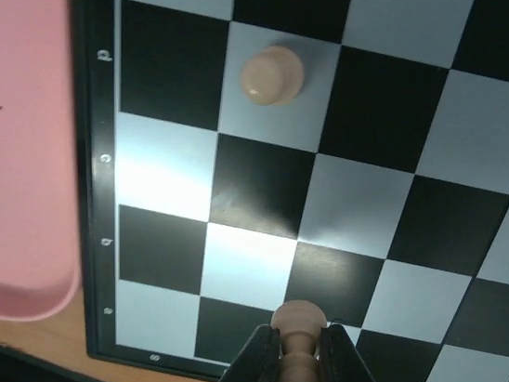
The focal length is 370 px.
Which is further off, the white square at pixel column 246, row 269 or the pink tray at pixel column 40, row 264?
the pink tray
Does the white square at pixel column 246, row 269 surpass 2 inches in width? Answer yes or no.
no
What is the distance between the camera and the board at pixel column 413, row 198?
approx. 11.8 centimeters
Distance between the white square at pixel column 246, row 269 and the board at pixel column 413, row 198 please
approx. 6.3 centimeters
